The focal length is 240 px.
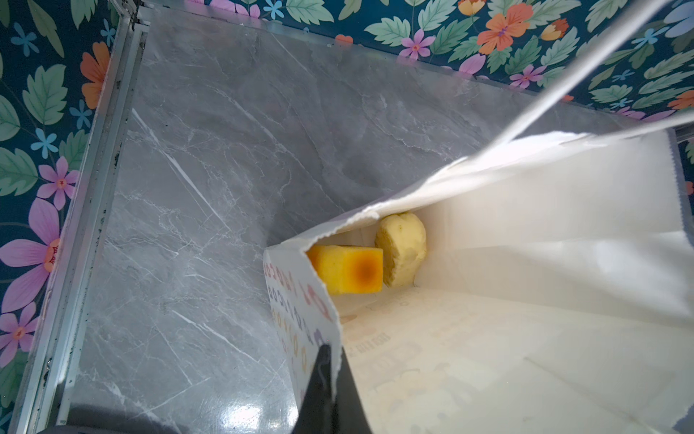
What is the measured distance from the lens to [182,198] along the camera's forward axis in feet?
1.068

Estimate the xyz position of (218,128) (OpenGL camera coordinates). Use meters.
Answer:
(-0.165, 0.123, -0.351)

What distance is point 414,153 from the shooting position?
41.2 cm

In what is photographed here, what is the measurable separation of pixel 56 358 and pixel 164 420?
0.527 feet

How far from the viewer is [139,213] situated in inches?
12.29

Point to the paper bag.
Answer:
(526, 244)

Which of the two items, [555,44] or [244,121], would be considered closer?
[244,121]

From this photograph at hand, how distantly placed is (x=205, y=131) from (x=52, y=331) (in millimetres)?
312

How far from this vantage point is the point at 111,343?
0.284m

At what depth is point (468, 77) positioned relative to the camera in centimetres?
47.7

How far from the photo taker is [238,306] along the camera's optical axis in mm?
318

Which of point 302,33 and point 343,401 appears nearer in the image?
point 343,401

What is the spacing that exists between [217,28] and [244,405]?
1.654 ft

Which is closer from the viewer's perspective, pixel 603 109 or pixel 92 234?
pixel 92 234

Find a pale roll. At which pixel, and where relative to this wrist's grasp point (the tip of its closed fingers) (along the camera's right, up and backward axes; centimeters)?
(401, 248), offset (8.3, 1.8, -19.7)

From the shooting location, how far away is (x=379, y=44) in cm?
44.2

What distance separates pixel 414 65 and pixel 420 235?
1.084ft

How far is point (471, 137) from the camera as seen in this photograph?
0.443 metres

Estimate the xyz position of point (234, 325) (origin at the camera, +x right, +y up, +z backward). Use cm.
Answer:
(-12.7, -12.8, -31.3)
